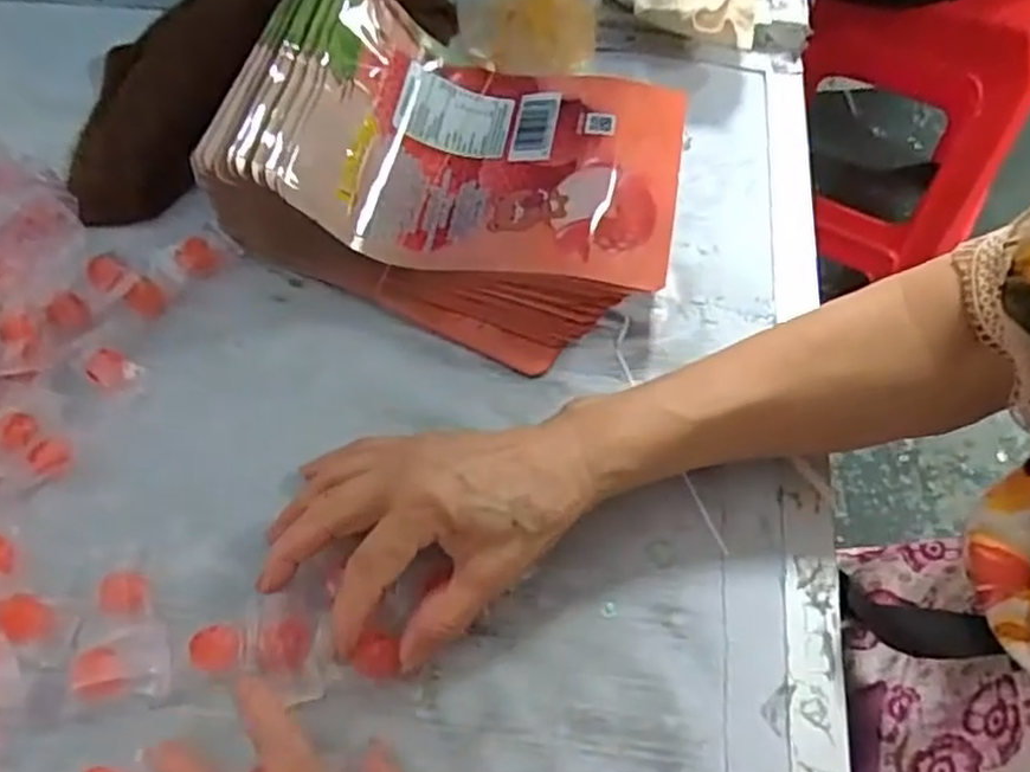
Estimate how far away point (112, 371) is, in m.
0.428
